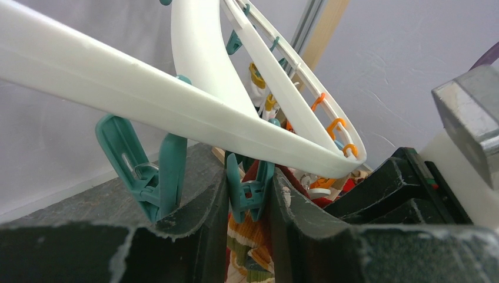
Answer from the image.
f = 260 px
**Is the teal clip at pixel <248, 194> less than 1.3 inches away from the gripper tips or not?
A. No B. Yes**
B

